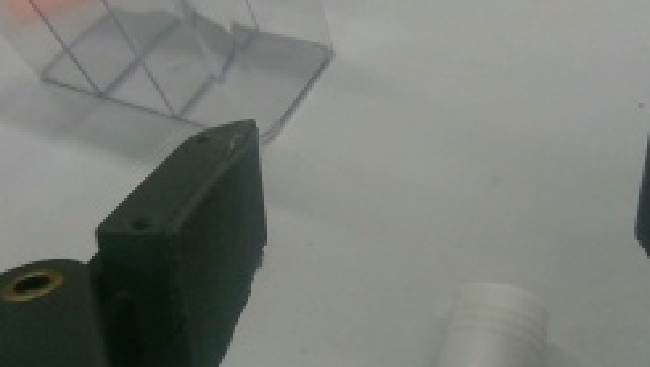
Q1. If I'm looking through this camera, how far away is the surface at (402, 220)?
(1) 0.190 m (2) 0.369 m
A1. 1

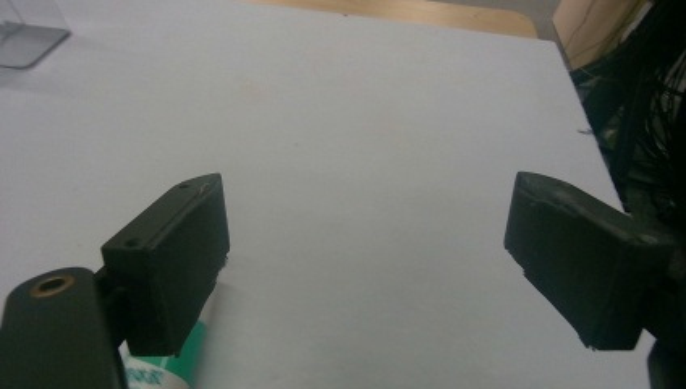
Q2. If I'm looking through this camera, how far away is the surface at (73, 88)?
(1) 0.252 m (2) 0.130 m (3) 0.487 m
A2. 1

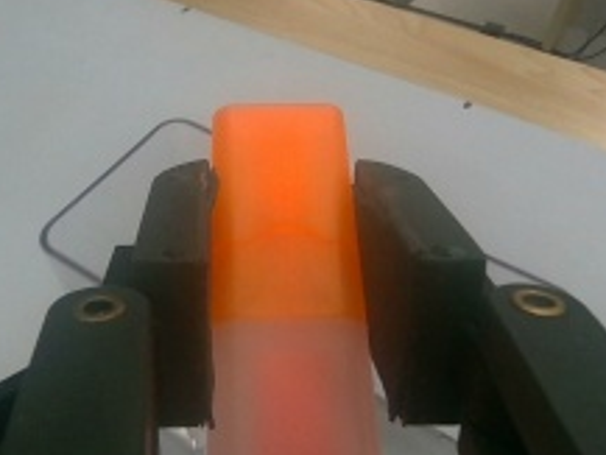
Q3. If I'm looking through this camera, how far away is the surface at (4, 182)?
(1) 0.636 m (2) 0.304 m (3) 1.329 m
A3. 2

